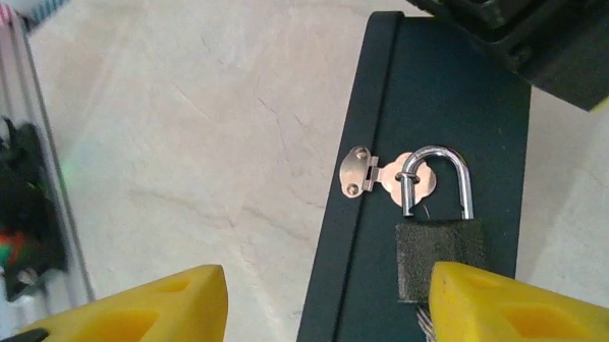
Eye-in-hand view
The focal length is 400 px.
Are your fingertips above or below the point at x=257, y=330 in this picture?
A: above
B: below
A
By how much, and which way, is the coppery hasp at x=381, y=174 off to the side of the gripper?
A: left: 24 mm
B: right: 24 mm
B
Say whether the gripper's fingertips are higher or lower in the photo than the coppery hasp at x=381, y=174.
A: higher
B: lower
B
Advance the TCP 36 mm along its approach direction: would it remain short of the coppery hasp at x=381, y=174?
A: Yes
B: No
A
